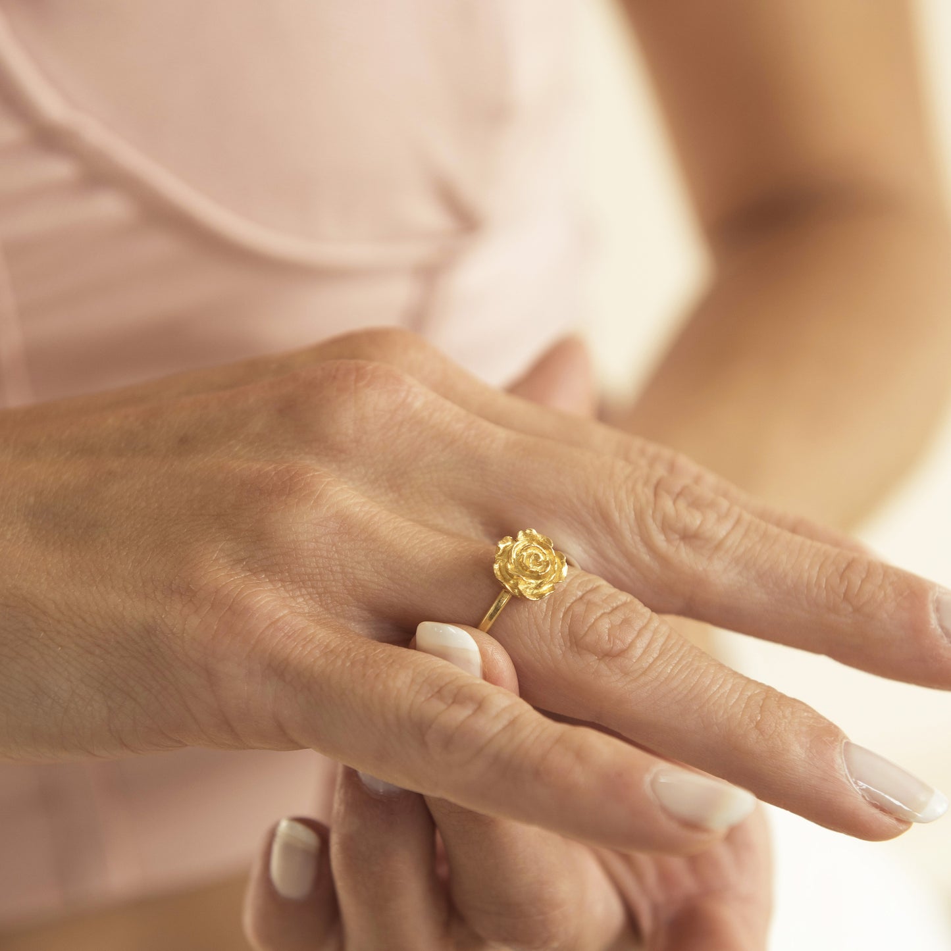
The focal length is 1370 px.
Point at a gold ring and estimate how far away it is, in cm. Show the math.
Position in the image: (525, 570)
Edges: (478, 628), (551, 539)
Apparent size = √((551 − 478)² + (628 − 539)²) = 115 px
Physical size ≈ 1.8 cm
Depth = focal length × physical size ÷ apparent size = 1370 × 1.8 ÷ 115 = 21.4 cm
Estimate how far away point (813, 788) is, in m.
0.20
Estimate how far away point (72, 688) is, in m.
0.21
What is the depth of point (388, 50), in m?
0.30
